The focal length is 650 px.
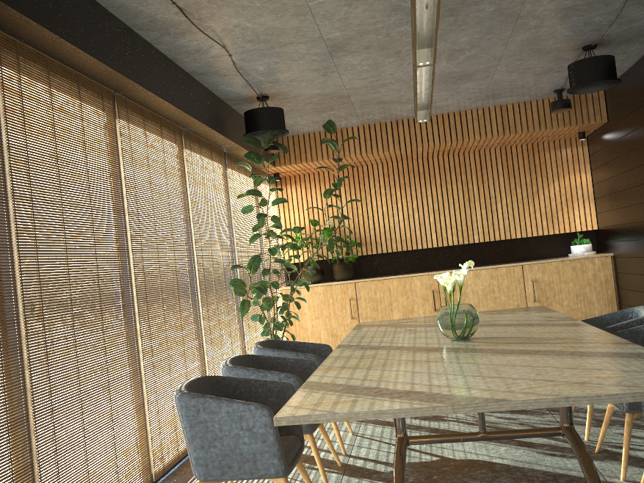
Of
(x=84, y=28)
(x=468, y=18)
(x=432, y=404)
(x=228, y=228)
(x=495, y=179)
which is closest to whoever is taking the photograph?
(x=432, y=404)

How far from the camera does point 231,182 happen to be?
26.5 feet

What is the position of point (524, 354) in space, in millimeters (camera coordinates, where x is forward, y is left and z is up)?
(3709, -1146, -638)

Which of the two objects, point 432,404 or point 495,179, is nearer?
point 432,404

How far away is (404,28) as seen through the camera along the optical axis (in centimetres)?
563

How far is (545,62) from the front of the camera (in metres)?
7.23

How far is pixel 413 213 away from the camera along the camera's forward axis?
1060 centimetres

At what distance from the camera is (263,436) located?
3.52 metres

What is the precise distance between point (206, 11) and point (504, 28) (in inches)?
109

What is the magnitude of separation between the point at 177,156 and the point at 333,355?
2.83m

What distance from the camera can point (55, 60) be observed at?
4202mm

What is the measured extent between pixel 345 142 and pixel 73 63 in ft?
18.1

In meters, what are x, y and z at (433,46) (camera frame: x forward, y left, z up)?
(4.26, -0.72, 1.27)

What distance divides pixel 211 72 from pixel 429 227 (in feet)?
17.6

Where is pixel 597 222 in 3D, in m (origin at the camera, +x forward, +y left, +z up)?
(10.00, -4.18, 0.28)

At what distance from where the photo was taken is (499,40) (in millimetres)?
6242

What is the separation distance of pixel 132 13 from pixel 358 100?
3.74 meters

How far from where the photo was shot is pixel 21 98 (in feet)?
12.4

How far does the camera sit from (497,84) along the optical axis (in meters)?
7.97

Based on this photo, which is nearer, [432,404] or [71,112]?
[432,404]

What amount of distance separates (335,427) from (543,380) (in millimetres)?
2710

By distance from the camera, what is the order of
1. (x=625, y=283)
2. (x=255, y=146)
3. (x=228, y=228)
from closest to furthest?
(x=255, y=146), (x=228, y=228), (x=625, y=283)

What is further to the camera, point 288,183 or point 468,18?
point 288,183
